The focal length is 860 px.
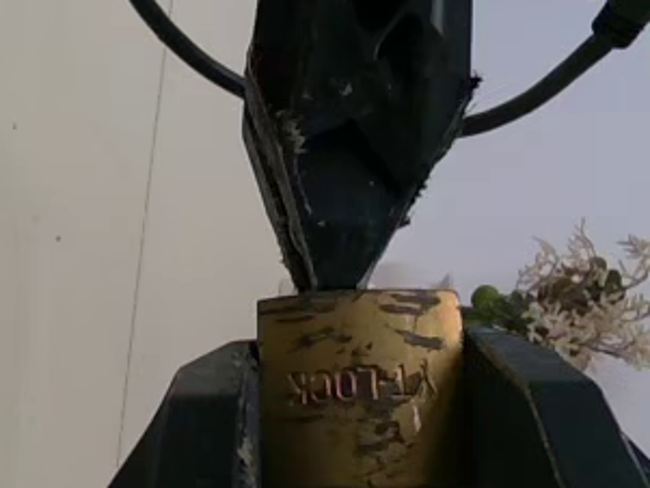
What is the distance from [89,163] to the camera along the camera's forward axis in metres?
0.371

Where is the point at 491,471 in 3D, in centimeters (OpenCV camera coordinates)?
(1.7, 2.3, 8.7)

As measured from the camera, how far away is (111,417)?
36.7 centimetres

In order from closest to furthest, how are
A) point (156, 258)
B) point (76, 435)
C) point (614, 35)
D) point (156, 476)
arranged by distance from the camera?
point (156, 476) → point (614, 35) → point (76, 435) → point (156, 258)

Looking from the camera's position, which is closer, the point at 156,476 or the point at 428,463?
the point at 156,476

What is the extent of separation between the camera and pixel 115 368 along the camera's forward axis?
378 millimetres

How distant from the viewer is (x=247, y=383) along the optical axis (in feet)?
0.286

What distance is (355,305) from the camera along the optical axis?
0.097 m

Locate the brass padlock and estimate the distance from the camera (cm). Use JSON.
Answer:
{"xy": [357, 396], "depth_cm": 9.3}

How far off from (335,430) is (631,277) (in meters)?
0.770

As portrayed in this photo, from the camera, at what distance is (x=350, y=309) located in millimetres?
97

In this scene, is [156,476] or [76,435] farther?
[76,435]

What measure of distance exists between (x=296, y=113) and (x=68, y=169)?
27.0cm

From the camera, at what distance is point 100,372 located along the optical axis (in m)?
0.361

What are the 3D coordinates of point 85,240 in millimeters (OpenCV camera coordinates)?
(-103, -2, 359)

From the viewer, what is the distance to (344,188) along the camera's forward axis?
104 mm
